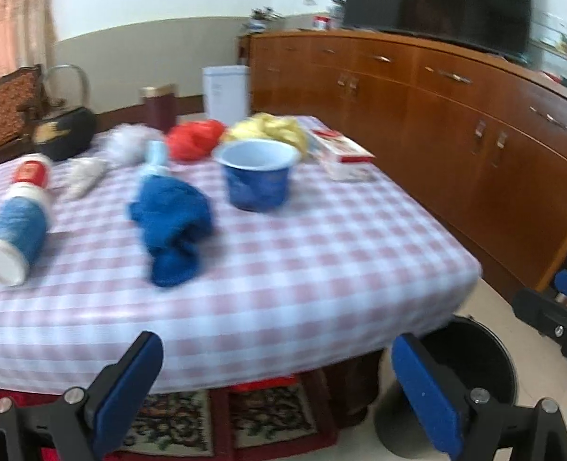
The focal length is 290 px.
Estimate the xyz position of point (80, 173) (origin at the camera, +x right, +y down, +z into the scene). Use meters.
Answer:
(-0.265, -0.081, 0.305)

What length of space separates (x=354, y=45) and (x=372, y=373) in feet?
4.46

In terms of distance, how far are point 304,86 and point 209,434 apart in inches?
67.80

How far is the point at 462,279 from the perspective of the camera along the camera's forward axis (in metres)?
0.23

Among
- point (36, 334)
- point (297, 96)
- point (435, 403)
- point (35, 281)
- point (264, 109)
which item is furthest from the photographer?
point (264, 109)

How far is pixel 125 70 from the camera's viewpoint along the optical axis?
198.2 cm

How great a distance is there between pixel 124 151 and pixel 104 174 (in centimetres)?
4.6

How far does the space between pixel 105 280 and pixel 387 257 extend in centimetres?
23.5

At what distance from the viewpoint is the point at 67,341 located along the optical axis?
0.15 meters

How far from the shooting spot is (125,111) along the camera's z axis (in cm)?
219.2

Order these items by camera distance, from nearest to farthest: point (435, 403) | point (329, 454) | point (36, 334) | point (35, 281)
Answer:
point (435, 403) → point (36, 334) → point (35, 281) → point (329, 454)

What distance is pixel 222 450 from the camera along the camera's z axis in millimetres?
358

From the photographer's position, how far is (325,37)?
4.203 ft

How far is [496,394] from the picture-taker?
357 mm

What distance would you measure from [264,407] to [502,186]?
949 millimetres

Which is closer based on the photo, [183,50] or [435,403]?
[435,403]

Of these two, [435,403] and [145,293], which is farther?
[145,293]

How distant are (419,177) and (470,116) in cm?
35.1

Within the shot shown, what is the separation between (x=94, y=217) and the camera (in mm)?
269

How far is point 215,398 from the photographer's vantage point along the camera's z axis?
421 mm

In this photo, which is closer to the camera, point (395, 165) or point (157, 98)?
point (157, 98)

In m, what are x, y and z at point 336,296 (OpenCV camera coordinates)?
(0.038, 0.047, 0.202)

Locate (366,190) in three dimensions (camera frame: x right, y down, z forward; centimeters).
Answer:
(10.2, -5.1, 34.1)
